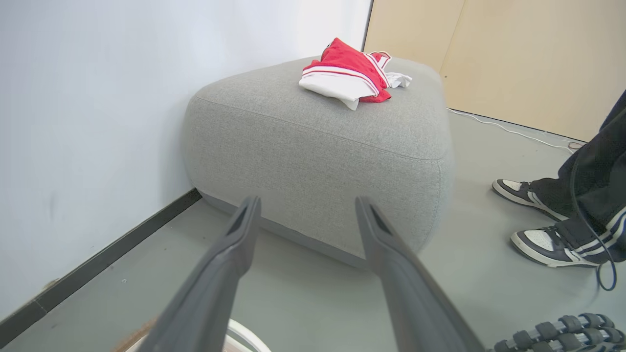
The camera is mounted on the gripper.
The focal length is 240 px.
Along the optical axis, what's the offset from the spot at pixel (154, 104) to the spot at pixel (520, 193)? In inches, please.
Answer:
16
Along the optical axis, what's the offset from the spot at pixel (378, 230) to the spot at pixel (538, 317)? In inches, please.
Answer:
17
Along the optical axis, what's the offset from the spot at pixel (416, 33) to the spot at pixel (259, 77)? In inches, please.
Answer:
-50
